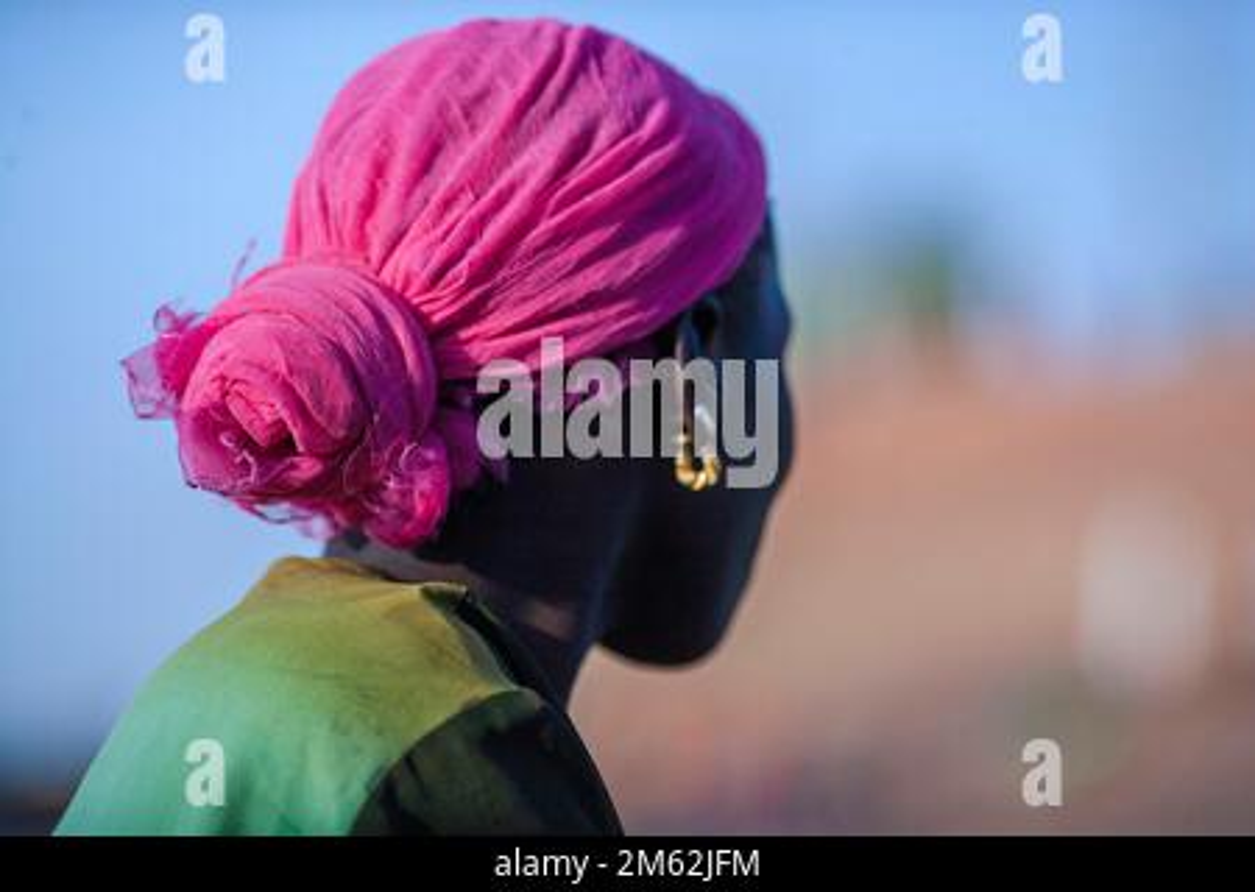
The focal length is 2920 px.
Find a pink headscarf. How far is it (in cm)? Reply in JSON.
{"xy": [450, 266], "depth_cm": 110.0}
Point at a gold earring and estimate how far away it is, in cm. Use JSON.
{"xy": [690, 419], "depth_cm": 115.8}
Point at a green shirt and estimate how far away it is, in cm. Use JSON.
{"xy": [347, 726], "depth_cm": 99.1}
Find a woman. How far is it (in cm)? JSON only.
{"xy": [400, 466], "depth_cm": 107.7}
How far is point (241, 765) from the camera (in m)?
1.00
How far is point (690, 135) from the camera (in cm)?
115.9
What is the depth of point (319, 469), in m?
1.07
